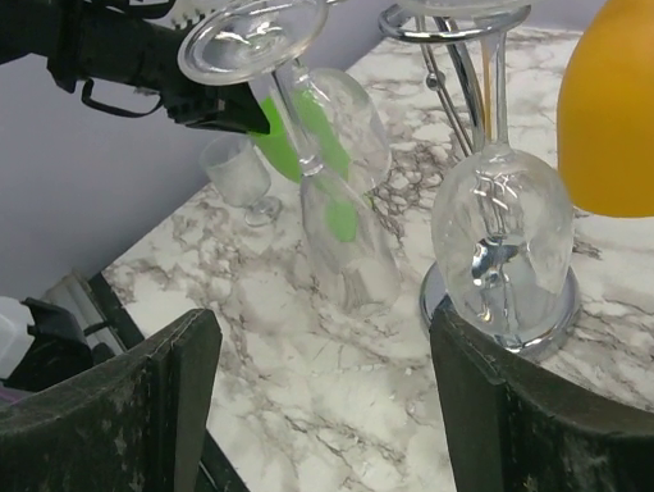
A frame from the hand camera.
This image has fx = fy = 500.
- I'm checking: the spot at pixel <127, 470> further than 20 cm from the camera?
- no
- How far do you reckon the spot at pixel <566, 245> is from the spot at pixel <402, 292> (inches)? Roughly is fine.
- approx. 11 in
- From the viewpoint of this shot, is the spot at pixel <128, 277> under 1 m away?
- yes
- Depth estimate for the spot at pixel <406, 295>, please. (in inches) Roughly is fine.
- approx. 20 in
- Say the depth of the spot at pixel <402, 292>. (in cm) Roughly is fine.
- approx. 52 cm
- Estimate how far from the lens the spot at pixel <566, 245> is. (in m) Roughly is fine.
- approx. 0.24 m
